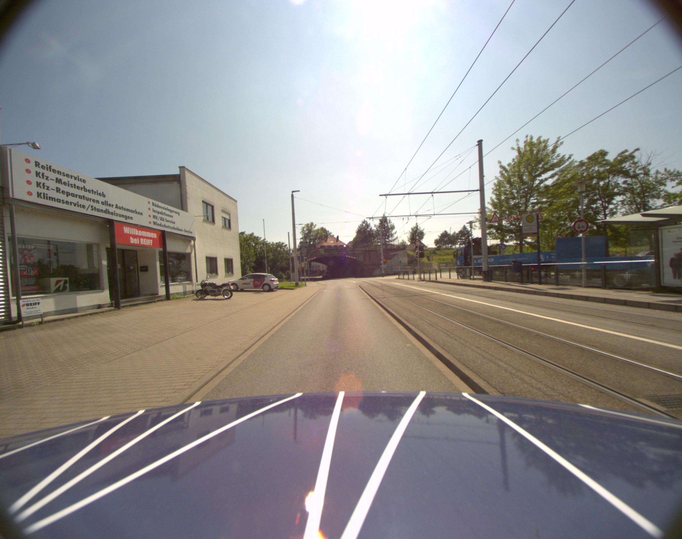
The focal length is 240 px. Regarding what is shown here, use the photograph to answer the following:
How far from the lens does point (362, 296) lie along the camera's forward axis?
14742 millimetres

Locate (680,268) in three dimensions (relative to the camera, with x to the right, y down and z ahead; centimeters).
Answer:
(1007, -12, 713)

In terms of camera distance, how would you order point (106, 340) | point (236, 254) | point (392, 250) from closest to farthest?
point (106, 340) → point (236, 254) → point (392, 250)

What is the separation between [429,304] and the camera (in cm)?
949

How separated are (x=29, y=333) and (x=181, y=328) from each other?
14.1ft

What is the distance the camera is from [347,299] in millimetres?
13525

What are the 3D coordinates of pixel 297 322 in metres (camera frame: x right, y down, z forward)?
(-1.51, 1.68, 8.09)

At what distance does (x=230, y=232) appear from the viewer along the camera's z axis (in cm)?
2220

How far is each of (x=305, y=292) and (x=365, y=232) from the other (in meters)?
42.7

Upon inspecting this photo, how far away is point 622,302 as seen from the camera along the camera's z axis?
667cm

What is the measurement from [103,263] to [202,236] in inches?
309

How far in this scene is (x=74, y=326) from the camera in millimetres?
7907

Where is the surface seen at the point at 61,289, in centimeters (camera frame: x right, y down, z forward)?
(-1059, 64, 903)

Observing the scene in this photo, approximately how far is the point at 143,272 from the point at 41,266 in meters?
4.37

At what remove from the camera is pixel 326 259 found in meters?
65.5

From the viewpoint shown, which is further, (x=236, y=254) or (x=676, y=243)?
(x=236, y=254)

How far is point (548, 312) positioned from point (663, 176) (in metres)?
44.4

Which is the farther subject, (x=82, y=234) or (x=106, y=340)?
(x=82, y=234)

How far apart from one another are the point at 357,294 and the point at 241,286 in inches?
364

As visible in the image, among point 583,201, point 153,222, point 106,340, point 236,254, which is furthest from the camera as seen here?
point 583,201

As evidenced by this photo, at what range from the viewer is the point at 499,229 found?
20.7 m

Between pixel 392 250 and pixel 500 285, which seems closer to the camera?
pixel 500 285

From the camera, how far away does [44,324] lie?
7857 mm
